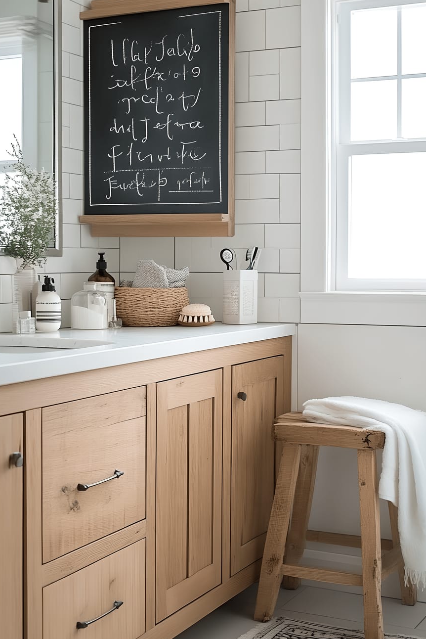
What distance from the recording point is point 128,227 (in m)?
3.25

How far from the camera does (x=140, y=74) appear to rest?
3155 millimetres

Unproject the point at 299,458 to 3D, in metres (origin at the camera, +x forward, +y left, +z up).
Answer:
(2.72, -0.29, -0.47)

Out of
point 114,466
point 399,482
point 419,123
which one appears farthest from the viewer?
point 419,123

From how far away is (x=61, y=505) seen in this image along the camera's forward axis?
1.83m

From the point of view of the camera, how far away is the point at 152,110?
315 cm

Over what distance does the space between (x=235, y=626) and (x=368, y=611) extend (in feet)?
1.49

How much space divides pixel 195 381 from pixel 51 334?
0.50m

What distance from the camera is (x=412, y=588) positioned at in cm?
288

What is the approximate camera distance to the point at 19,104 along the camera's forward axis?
2761 mm

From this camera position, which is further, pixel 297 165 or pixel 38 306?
pixel 297 165

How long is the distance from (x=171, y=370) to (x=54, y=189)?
3.31 feet

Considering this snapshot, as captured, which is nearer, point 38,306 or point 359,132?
point 38,306

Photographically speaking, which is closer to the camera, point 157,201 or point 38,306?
point 38,306

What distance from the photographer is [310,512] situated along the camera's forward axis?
3.11 meters

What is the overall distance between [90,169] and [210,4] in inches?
31.2

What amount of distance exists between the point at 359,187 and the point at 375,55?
51 cm

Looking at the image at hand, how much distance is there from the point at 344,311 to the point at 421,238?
404 millimetres

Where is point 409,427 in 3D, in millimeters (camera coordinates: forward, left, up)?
(2609, -641, -352)

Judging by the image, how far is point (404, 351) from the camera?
9.75ft

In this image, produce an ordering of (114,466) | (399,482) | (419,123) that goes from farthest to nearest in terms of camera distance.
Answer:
(419,123), (399,482), (114,466)

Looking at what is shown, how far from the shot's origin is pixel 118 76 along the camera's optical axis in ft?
10.4

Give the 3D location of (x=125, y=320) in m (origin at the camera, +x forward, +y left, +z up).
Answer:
(3.00, 0.33, 0.00)
